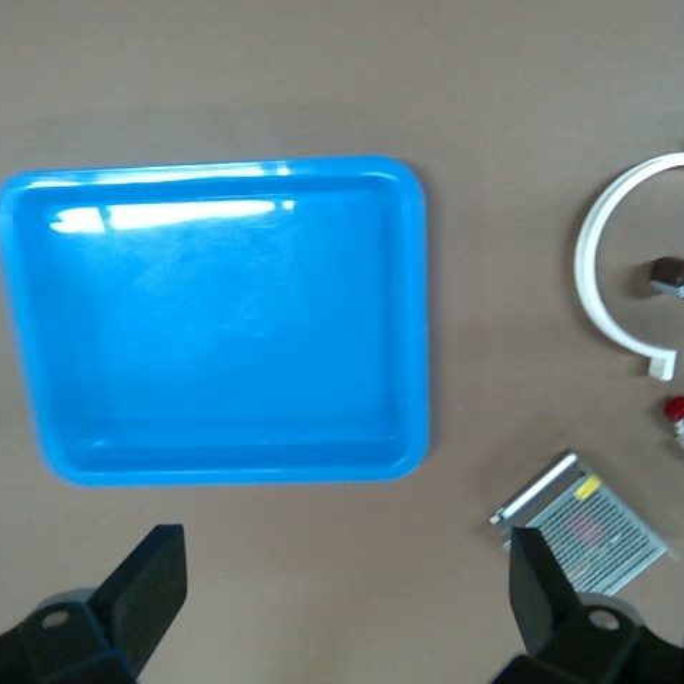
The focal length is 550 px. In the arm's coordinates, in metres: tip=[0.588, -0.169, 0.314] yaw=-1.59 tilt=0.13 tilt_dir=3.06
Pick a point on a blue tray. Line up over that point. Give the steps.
Blue tray: at (221, 317)
Spot straight below the gripper: (372, 340)
Offset right in the picture ≈ -0.128 m
Offset up in the picture ≈ 0.023 m
Picture right, in the arm's axes = (cos(yaw), sin(yaw)) = (cos(-1.59), sin(-1.59)) = (-0.019, -1.000)
Picture up, in the arm's axes = (-sin(yaw), cos(yaw)) = (1.000, -0.019)
Move = offset right × picture right + offset up × picture up = -0.128 × (-0.019, -1.000) + 0.023 × (1.000, -0.019) = (0.025, 0.128) m
Goal = tip + move = (0.588, -0.169) + (0.025, 0.128) = (0.613, -0.041) m
Distance to move = √(0.025² + 0.128²) = 0.130 m
Lined up already (within 0.02 m)? 0.130 ≥ 0.02, so no
